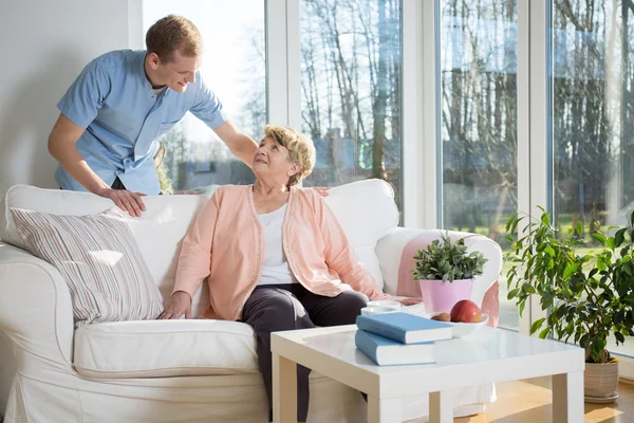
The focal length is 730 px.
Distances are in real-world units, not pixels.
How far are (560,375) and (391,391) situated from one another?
520 mm

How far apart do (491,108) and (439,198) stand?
695 mm

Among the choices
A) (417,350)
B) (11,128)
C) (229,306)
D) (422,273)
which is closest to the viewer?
(417,350)

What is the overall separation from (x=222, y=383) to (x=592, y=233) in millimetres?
1662

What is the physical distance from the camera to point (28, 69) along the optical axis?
10.7 ft

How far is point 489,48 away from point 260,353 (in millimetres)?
2376

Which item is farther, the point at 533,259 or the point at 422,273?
the point at 533,259

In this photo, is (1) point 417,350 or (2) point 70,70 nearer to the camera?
(1) point 417,350

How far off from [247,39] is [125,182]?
3.88 ft

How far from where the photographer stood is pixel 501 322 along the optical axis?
3967 mm

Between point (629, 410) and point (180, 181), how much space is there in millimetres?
2296

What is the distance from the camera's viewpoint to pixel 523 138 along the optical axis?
12.1 feet

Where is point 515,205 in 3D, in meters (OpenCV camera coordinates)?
(1.04, -0.03, 3.84)

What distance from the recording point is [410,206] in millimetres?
4477

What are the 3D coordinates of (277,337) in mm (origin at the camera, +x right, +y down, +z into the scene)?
(-111, 355, 2061)

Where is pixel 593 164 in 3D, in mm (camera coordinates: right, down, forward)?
(1261, -215, 3346)

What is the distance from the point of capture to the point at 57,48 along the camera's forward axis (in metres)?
3.33

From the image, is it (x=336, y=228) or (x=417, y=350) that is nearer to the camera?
(x=417, y=350)

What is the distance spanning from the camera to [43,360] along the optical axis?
2.23 metres

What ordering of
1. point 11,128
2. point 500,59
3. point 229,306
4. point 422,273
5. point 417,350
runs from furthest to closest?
point 500,59 > point 11,128 > point 229,306 > point 422,273 > point 417,350

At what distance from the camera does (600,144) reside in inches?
131

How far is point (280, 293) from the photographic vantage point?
8.57 ft

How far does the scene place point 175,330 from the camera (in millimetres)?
2297
